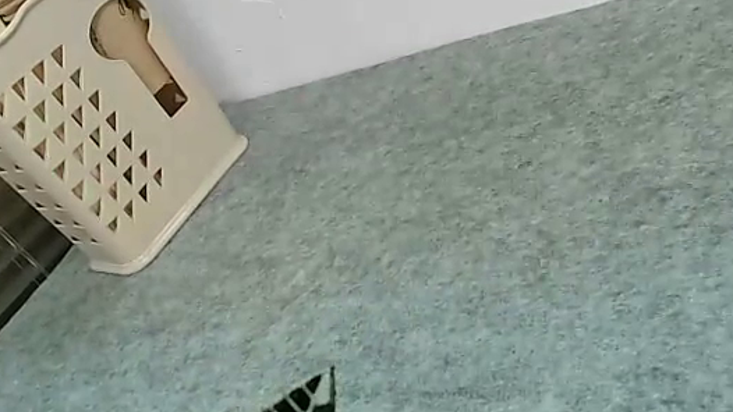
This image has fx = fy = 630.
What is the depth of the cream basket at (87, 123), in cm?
40.4
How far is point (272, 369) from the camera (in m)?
0.29
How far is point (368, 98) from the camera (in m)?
0.44
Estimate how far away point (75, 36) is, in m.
0.36
